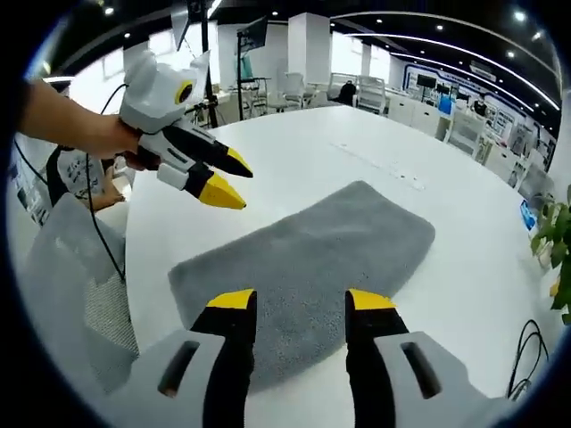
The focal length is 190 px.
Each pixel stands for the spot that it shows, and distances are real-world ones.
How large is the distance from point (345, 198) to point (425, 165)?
1.130 feet

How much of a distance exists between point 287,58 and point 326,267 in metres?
5.264

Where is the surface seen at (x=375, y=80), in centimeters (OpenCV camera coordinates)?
(119.1, -191.6, 217.3)

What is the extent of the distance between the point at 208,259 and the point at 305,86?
3.878 meters

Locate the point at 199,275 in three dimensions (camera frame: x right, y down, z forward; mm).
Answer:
(-128, 90, 216)

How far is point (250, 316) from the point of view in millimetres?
81

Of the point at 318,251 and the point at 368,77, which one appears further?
the point at 368,77

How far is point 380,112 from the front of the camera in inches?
90.21

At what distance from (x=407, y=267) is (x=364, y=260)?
0.218ft

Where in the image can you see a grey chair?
(71, 267)

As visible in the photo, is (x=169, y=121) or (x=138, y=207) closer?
(x=169, y=121)

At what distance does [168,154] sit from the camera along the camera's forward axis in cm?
15.2

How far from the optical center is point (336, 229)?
0.924 feet

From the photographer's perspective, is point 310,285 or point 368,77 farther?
point 368,77

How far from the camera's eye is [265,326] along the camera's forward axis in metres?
0.175

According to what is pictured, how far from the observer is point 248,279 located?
0.219 meters

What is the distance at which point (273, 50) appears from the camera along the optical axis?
11.507ft

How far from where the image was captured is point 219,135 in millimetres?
638
